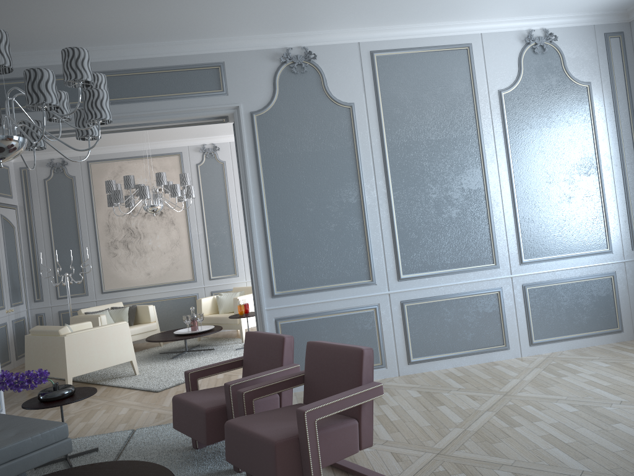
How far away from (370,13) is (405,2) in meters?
0.26

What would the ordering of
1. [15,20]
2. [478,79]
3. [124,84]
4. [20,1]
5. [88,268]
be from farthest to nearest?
1. [88,268]
2. [478,79]
3. [124,84]
4. [15,20]
5. [20,1]

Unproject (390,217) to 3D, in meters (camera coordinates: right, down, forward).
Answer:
(0.58, -0.09, 4.36)

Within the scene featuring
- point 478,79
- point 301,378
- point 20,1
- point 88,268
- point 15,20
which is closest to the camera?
point 301,378

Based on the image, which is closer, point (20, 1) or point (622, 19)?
point (20, 1)

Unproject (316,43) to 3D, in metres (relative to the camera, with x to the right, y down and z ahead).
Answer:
(0.00, -1.46, 4.32)

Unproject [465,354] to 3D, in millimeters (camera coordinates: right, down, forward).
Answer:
(1188, 1003, 4380)

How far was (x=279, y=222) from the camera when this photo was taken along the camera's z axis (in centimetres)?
424

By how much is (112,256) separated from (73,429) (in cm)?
393

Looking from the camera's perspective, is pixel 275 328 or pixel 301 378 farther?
pixel 275 328

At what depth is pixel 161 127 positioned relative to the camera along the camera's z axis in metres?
4.39

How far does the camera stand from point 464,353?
14.4 ft

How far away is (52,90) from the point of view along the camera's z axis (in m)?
2.12

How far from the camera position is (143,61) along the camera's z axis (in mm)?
4154

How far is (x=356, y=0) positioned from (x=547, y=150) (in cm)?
202

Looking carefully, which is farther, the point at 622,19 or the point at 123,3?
the point at 622,19

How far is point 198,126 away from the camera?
701cm

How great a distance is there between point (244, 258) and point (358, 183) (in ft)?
12.5

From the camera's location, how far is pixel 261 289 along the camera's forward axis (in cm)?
420

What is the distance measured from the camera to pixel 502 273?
4.45 metres

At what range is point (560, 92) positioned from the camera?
180 inches

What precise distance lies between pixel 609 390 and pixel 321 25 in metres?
3.19

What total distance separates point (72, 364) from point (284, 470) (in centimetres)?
348
